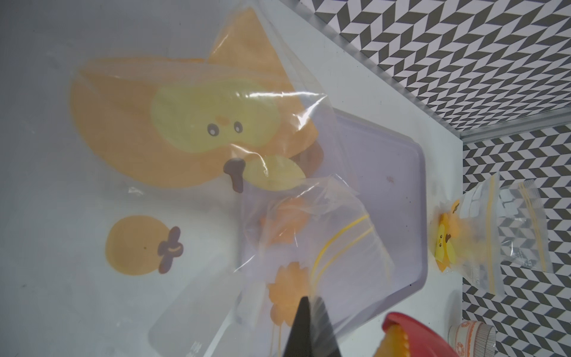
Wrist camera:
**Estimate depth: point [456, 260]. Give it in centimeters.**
About 42.1 centimeters.

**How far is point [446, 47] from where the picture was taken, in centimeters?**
About 33.0 centimeters.

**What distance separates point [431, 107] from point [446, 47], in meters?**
About 0.189 meters.

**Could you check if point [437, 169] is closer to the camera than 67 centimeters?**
Yes.

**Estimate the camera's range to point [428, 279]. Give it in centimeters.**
About 44.3 centimeters.

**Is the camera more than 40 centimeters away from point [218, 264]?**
No.

